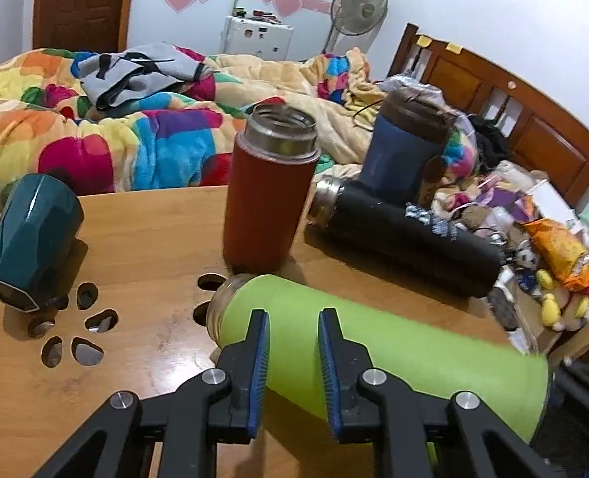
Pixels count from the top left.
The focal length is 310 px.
<question>How far is the black flask @ <405, 233> away from the blue cup @ <405, 154> (centimeters)?</question>
<answer>7.8</answer>
<question>the depth at the lime-green cup @ <395, 353> (centimeters)?</question>
<answer>10.6</answer>
<question>Report the depth value at the red cup @ <268, 194>. In centimeters, please.</question>
<answer>20.0</answer>
<question>When you look at this photo, can you tell me which of the two, the round wooden table @ <147, 238> or the teal faceted cup @ <35, 243>, is positioned farther away from the camera that took it?</question>
<answer>round wooden table</answer>
<question>How far is the blue cup @ <405, 154> from me, looking through this camera (centimeters)?</question>
<answer>27.6</answer>
<question>Find how much deeper the spot at <380, 28> is than the black flask @ <405, 233> in this image. In centimeters, please.</question>
<answer>131.7</answer>
<question>Estimate how far from the lens the spot at <316, 234> is. In centimeters, please.</question>
<answer>31.0</answer>
